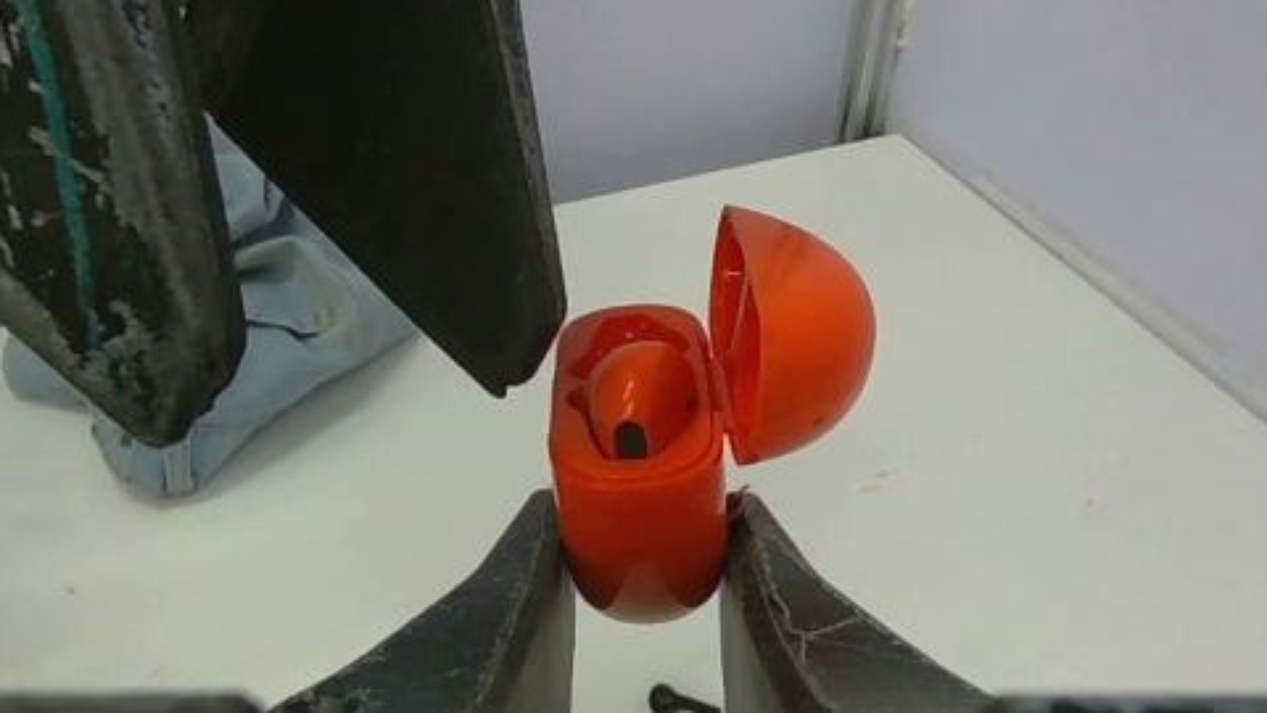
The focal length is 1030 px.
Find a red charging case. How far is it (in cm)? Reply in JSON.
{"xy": [650, 389], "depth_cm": 11.8}
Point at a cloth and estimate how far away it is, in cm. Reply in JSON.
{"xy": [315, 318], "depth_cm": 59.0}
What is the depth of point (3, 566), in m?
0.505
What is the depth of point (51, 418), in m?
0.582
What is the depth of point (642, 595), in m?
0.123
